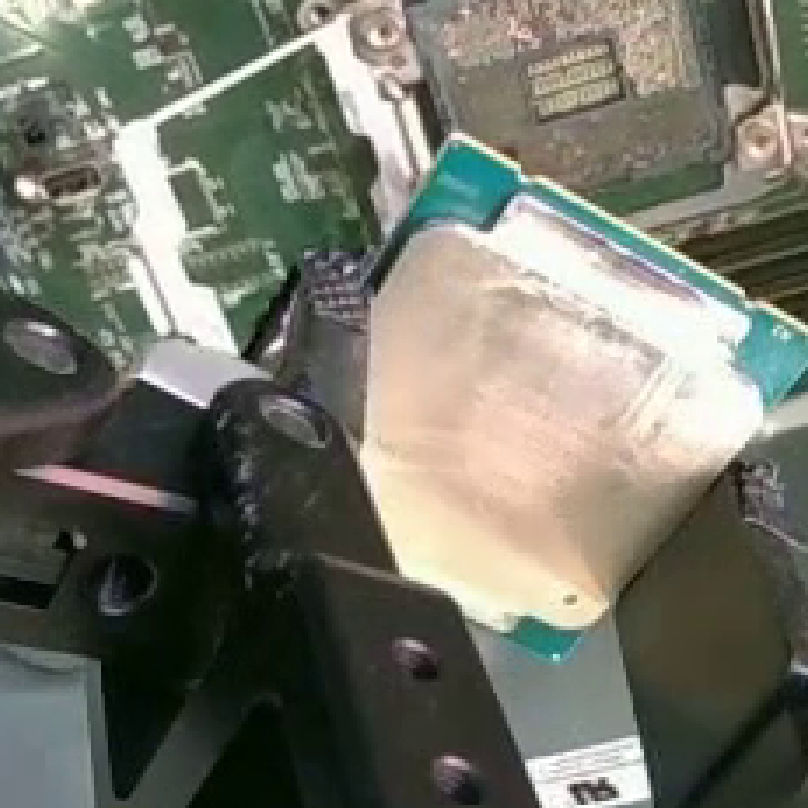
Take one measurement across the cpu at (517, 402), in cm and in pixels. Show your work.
Actual size ≈ 4.0 cm
Endpoints: (370, 317), (691, 502)
Size in the image = √((691 − 370)² + (502 − 317)²) = 370 px
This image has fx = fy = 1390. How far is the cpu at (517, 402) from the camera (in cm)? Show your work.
Distance = focal length × actual size ÷ size in the image = 1390 × 4.0 ÷ 370 = 15.0 cm
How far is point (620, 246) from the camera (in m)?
0.138
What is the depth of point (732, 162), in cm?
30.2
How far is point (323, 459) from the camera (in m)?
0.111
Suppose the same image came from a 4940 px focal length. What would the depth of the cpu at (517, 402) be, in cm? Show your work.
Distance = focal length × actual size ÷ size in the image = 4940 × 4.0 ÷ 370 = 53.4 cm
